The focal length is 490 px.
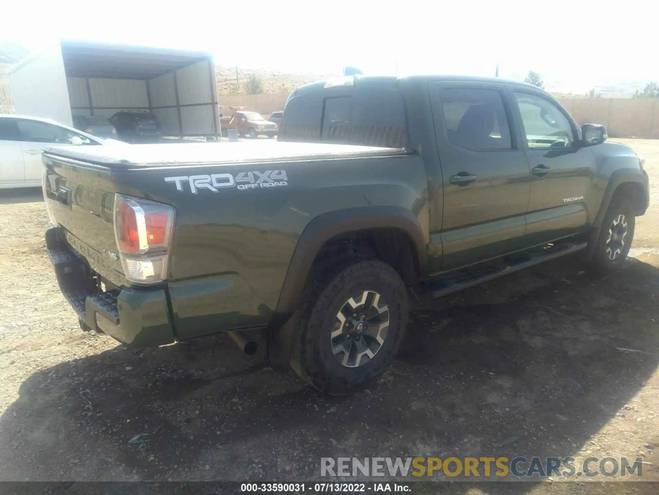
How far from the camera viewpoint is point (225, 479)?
248cm

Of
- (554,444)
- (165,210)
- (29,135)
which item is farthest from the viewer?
(29,135)

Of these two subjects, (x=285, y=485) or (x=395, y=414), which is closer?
(x=285, y=485)

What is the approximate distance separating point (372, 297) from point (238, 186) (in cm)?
120

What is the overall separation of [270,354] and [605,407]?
2109mm

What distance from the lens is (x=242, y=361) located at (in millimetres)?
3627

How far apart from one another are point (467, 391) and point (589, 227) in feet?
8.52

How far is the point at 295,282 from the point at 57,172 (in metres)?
1.65

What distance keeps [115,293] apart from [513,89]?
343 centimetres

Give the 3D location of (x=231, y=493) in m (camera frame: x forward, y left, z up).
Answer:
(2.40, 0.48, -1.19)

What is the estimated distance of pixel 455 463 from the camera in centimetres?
261

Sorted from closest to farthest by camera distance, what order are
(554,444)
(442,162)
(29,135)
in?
(554,444)
(442,162)
(29,135)

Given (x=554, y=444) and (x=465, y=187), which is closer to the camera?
(x=554, y=444)

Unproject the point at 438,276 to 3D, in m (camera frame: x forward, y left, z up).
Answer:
(3.68, -0.81, -0.21)

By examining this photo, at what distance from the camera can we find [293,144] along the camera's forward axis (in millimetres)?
4004

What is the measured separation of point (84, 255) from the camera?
2947 millimetres

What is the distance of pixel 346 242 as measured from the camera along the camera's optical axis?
3.16 m

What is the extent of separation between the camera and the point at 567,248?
470 cm

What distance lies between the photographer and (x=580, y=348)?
3.83 metres

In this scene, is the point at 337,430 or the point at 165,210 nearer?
the point at 165,210

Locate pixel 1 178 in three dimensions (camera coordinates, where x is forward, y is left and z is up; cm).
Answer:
(920, 612, 128)

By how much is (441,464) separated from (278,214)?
157cm

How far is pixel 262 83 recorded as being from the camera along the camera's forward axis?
58844mm
